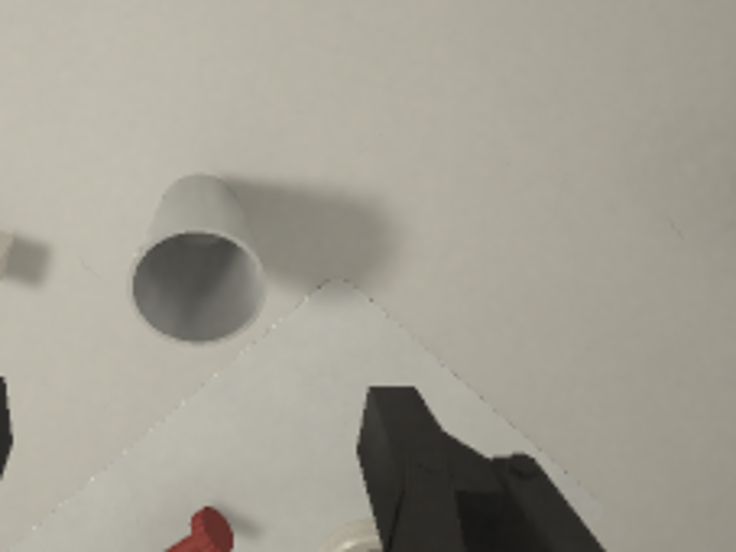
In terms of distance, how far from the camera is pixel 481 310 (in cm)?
51.0

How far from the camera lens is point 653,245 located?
50.7 cm

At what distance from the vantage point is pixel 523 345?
53.2cm

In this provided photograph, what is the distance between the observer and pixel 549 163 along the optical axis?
463mm

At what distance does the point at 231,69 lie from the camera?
39.3 centimetres

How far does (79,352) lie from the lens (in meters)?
0.468

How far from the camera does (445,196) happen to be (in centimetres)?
46.1

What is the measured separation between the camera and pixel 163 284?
39.3cm

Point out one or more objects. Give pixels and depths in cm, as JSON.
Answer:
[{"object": "cup", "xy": [196, 271], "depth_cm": 41.9}, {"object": "bolt", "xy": [205, 537], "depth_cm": 53.0}]
